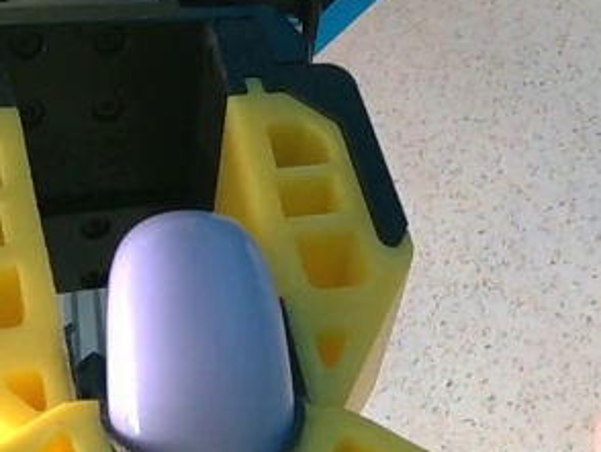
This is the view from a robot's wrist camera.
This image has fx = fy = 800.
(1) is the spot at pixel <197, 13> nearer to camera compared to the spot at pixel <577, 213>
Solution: yes
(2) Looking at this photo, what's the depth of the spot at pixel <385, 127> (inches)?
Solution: about 24.3 in
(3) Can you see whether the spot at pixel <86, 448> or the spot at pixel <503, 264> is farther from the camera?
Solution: the spot at pixel <503, 264>
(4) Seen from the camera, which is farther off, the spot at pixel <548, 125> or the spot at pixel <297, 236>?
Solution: the spot at pixel <548, 125>
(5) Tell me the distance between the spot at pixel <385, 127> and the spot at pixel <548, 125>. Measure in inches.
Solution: about 5.4 in
